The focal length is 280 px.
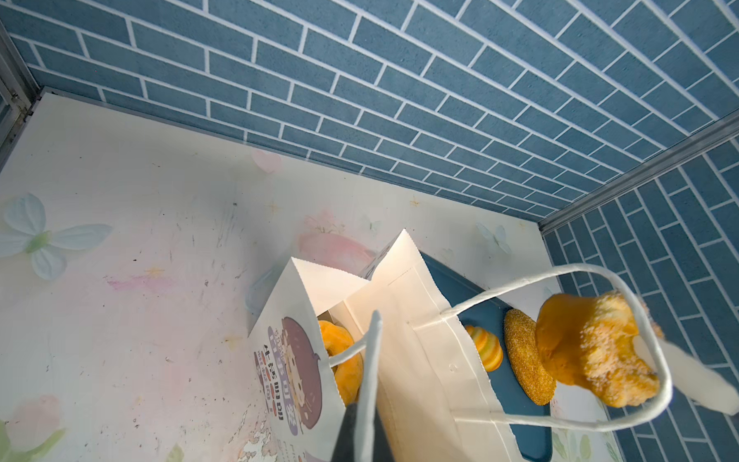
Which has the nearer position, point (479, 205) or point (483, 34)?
point (483, 34)

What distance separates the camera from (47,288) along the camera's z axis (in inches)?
11.77

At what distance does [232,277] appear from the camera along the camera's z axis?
1.300 feet

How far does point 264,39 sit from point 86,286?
1.220 feet

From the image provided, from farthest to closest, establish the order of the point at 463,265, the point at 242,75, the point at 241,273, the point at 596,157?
the point at 596,157 > the point at 463,265 > the point at 242,75 > the point at 241,273

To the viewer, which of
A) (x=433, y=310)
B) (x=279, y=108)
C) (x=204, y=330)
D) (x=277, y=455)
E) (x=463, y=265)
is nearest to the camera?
(x=433, y=310)

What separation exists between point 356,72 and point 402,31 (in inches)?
3.28

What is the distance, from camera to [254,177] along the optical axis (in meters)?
0.49

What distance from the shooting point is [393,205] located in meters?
0.63

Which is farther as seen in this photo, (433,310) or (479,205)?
(479,205)

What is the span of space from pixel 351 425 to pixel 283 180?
48.8 centimetres

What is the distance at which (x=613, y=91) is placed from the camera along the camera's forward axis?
539 millimetres

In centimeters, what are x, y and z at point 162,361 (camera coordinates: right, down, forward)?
(-24.9, 14.6, 31.4)

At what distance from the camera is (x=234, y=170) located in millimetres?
482

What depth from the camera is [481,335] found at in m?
0.52

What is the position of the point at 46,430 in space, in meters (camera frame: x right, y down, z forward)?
(-0.322, 0.184, 0.249)

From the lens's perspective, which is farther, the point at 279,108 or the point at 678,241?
the point at 678,241

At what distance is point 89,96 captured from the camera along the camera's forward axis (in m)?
0.44

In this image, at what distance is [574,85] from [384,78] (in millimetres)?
337

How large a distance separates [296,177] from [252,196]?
9.5cm

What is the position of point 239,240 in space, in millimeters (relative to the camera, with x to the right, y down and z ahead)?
(-205, 16, 428)

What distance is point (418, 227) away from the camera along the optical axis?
2.074 feet

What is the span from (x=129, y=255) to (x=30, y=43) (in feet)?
0.97
